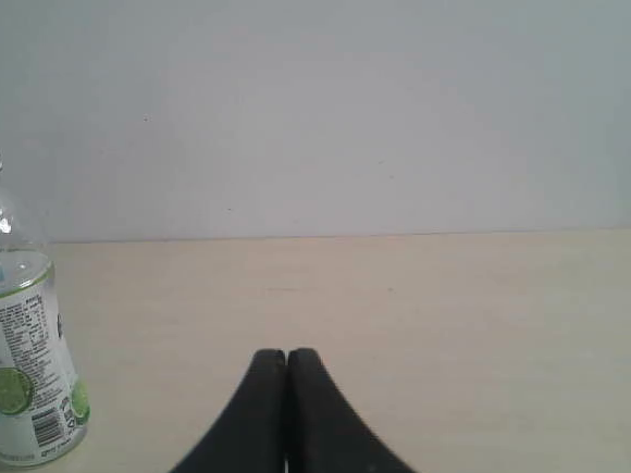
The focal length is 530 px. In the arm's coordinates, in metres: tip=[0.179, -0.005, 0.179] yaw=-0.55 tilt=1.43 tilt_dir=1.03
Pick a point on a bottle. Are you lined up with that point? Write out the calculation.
Bottle: at (10, 349)
Going straight down, the gripper lands: below the image
Offset right in the image ≈ -0.170 m
Offset up in the image ≈ 0.164 m
Image right, in the arm's axes = (cos(yaw), sin(yaw)) = (cos(-0.55), sin(-0.55)) = (0.853, -0.523)
Image up, in the arm's axes = (-sin(yaw), cos(yaw)) = (0.523, 0.853)
Move = offset right × image right + offset up × image up = -0.170 × (0.853, -0.523) + 0.164 × (0.523, 0.853) = (-0.059, 0.229) m
Goal = tip + move = (0.179, -0.005) + (-0.059, 0.229) = (0.120, 0.224) m
Length of the move = √((-0.059)² + 0.229²) = 0.236 m
Lined up (within 0.02 m)? 0.236 ≥ 0.02, so no
